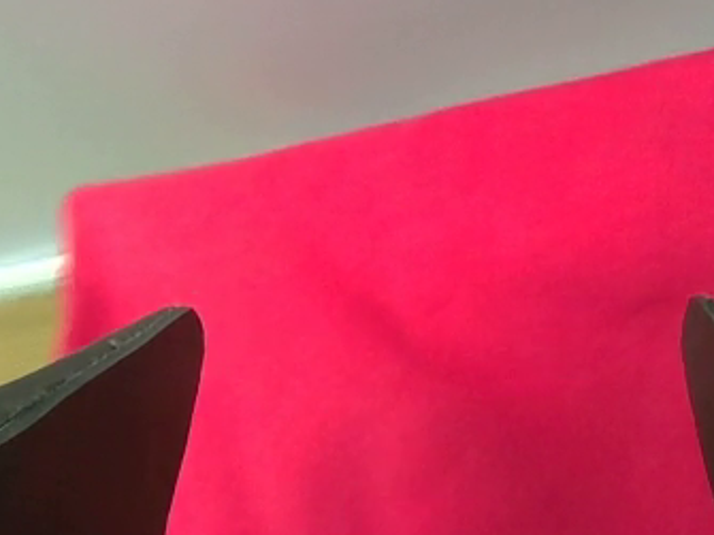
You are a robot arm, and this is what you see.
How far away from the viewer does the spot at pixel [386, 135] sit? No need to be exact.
Close to 28 centimetres.

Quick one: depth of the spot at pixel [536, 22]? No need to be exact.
Its depth is about 28 centimetres.

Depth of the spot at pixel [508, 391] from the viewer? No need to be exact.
I'd estimate 22 centimetres.

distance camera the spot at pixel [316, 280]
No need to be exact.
That's 27 centimetres.

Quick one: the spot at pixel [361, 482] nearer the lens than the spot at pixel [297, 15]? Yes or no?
Yes.

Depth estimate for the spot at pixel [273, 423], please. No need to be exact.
The depth is 25 centimetres.

